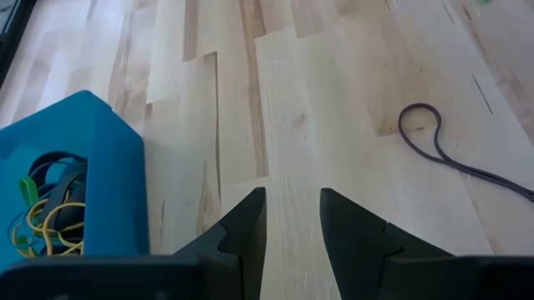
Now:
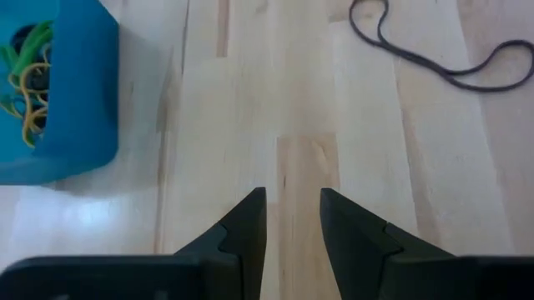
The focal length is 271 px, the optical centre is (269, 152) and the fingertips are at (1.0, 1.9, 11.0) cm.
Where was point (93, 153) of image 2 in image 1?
out of view
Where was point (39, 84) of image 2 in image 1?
[61, 222]
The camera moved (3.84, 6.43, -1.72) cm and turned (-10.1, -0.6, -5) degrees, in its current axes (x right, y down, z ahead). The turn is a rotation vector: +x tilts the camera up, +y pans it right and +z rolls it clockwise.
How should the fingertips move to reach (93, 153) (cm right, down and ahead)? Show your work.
In image 1: out of view, so can't triangulate
Estimated depth: about 22.1 cm
Right of the camera = (x - centre x) * depth / focal length = (93 - 269) * 22.1 / 271 = -14.4 cm
Down from the camera = (y - centre y) * depth / focal length = (153 - 152) * 22.1 / 271 = 0.1 cm
Offset = (right, down, depth) - fingertips = (-14.4, 0.1, 22.1) - (1.0, 1.9, 11.0) = (-15.4, -1.8, 11.1) cm
Would the fingertips close on that exact spot? no
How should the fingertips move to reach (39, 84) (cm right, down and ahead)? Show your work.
In image 1: (61, 222)
Lens distortion: small
Without the rotation = (61, 222) rotated by (10.1, 0.6, 5) degrees = (67, 155)
Disparity in y = 155 - 84 = 71 px
Pixels from centre = 155 - 152 = 3 px
Depth = (focal length * move down - pixels from centre * move ahead) / disparity = (271 * 6.43 - 3 * (-1.72)) / 71 = (1742.53 - (-5.16)) / 71 = 1747.69 / 71 = 24.6 cm
Right of the camera: about -21.2 cm
Down from the camera: about -6.3 cm
Offset = (right, down, depth) - fingertips = (-21.2, -6.3, 24.6) - (1.0, 1.9, 11.0) = (-22.2, -8.2, 13.6) cm
Would the fingertips close on that exact spot? no
